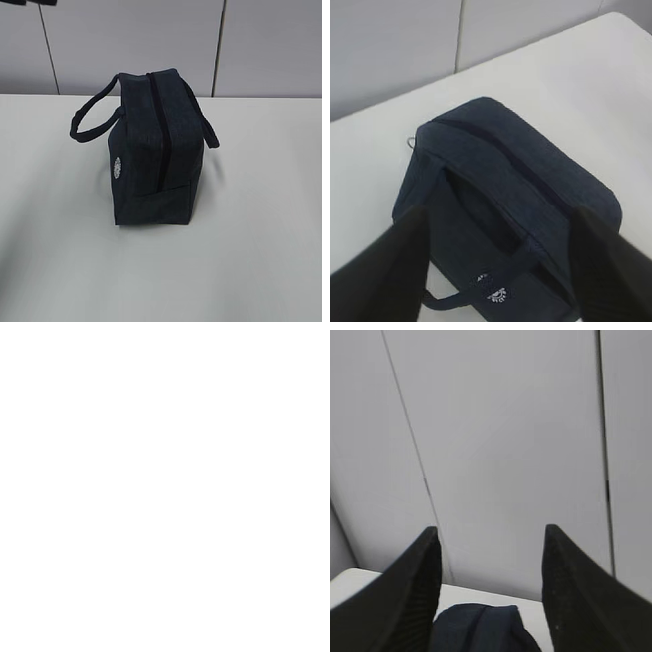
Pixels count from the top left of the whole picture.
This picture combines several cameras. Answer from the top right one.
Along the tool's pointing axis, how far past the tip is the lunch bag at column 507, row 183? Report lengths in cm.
17.1 centimeters more.

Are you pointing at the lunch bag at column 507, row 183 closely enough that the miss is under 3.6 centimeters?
No

